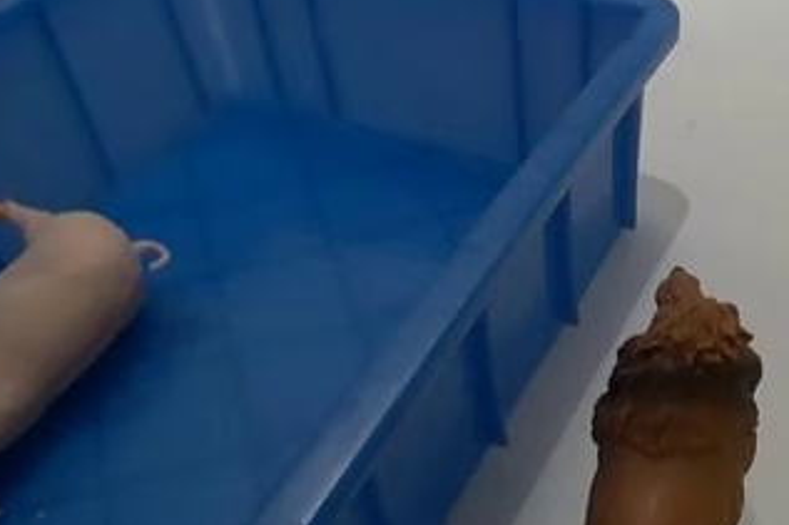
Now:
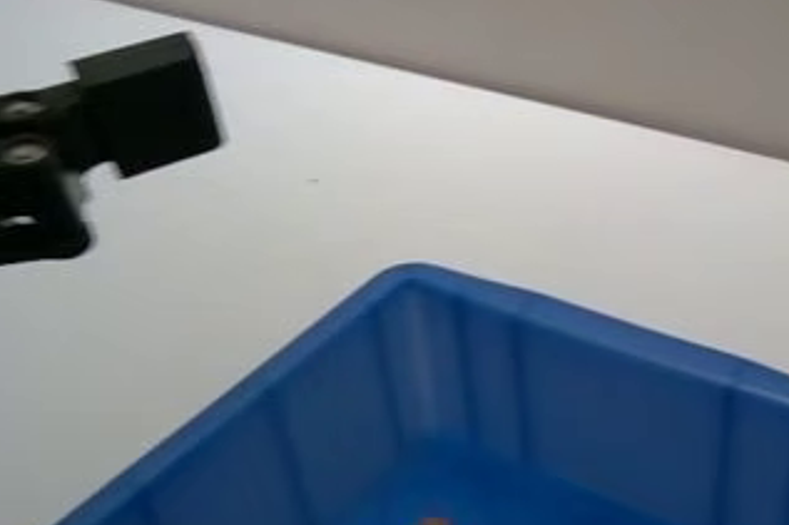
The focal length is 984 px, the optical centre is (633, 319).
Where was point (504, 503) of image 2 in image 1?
[312, 148]
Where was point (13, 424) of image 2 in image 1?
out of view
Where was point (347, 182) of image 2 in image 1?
out of view
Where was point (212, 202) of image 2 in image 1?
out of view
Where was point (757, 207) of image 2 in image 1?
out of view
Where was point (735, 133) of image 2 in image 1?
out of view
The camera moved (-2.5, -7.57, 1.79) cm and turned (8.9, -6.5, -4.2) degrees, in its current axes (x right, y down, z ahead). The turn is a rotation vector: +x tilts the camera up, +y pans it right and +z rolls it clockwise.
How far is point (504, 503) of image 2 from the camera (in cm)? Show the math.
Same point in image 1: (312, 148)
Lens distortion: small
Without the rotation = (312, 148) rotated by (-8.9, 6.5, 4.2) degrees = (443, 287)
Parallax in y = 287 - 503 = -216 px
Pixels from centre = 287 - 319 = -32 px
Depth = (focal length · move down - pixels from centre · move ahead) / parallax = (984 · (-7.57) - (-32) · 1.79) / (-216) = (-7448.88 - (-57.28)) / (-216) = -7391.6 / (-216) = 34.2 cm
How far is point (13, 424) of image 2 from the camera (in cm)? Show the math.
Same point in image 1: out of view, so can't triangulate
Depth by eye ≈ 38.0 cm
